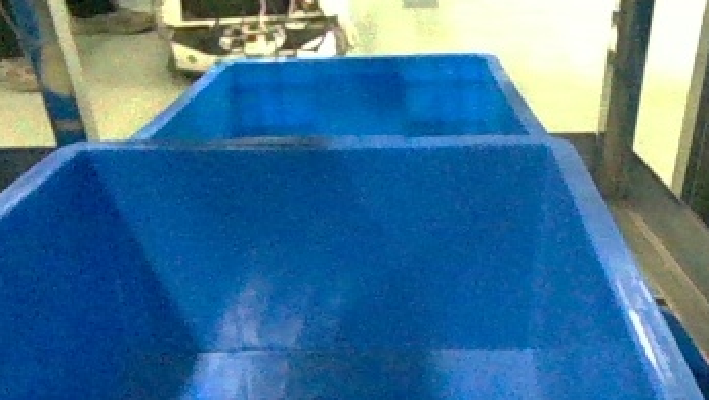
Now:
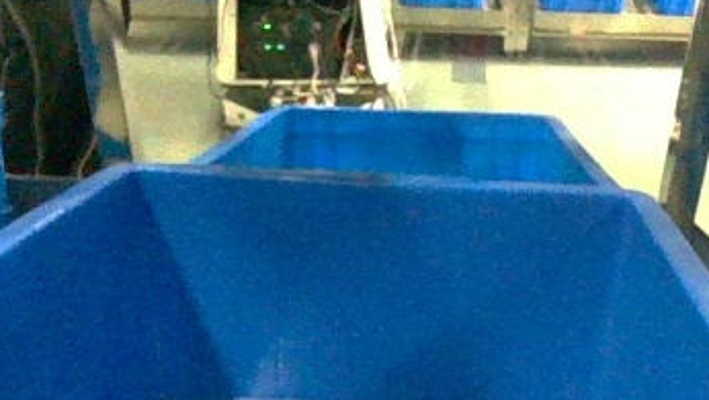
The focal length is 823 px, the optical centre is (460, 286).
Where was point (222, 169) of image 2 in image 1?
[167, 142]
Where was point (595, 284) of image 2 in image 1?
[524, 227]
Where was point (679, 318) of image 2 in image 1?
[587, 263]
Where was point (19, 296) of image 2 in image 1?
out of view
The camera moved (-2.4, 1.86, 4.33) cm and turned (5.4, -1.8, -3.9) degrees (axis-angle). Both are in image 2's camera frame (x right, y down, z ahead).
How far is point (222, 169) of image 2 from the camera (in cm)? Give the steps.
Same point in image 1: (167, 142)
Lens distortion: small
Without the rotation = (167, 142) rotated by (-5.4, 1.8, 3.9) degrees = (207, 204)
Disparity in y = 204 - 169 = 35 px
Pixels from centre = 204 - 286 = -82 px
Depth = (focal length × move down - pixels from centre × move ahead) / disparity = (823 × 1.86 - (-82) × 4.33) / 35 = (1530.78 - (-355.06)) / 35 = 1885.84 / 35 = 53.9 cm
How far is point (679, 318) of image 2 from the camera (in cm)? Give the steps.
Same point in image 1: (587, 263)
Lens distortion: small
Without the rotation = (587, 263) rotated by (-5.4, 1.8, 3.9) degrees = (613, 350)
Disparity in x = 613 - 679 = -66 px
Pixels from centre = 613 - 460 = 153 px
Depth = (focal length × move right - pixels from centre × move ahead) / disparity = (823 × (-2.4) - 153 × 4.33) / (-66) = (-1975.2 - 662.49) / (-66) = -2637.69 / (-66) = 40.0 cm
